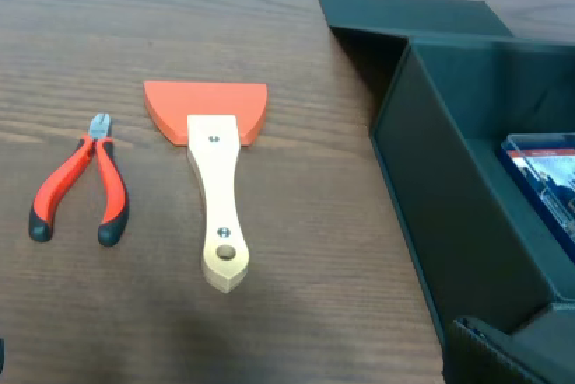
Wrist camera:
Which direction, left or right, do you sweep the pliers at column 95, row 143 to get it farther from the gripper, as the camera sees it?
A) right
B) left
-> B)
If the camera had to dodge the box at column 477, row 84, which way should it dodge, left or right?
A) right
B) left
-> B)
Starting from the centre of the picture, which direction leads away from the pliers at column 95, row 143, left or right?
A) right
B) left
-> A)
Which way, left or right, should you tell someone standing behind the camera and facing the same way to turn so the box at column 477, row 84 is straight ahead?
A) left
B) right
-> B)
